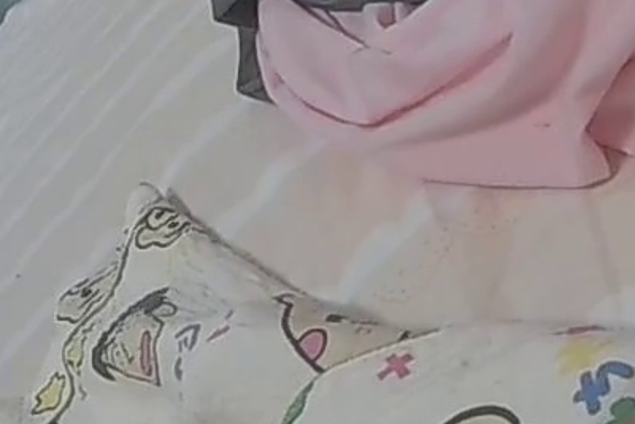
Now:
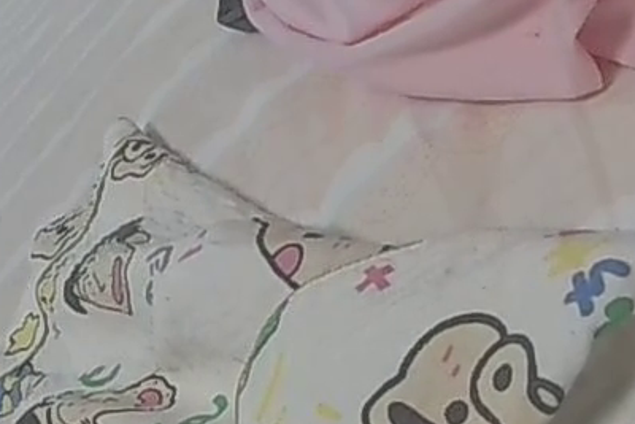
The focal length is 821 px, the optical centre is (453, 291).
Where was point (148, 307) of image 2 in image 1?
[176, 381]
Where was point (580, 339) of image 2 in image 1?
out of view
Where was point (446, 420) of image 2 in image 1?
out of view
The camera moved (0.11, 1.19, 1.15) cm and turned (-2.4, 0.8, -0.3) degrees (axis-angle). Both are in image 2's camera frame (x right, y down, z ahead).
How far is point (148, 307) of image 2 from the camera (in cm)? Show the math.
Match in image 1: (176, 381)
Lens distortion: too large to triangulate
Estimated depth: about 22.1 cm
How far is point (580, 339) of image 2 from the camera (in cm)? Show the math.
Match in image 1: out of view, so can't triangulate
Estimated depth: about 13.7 cm
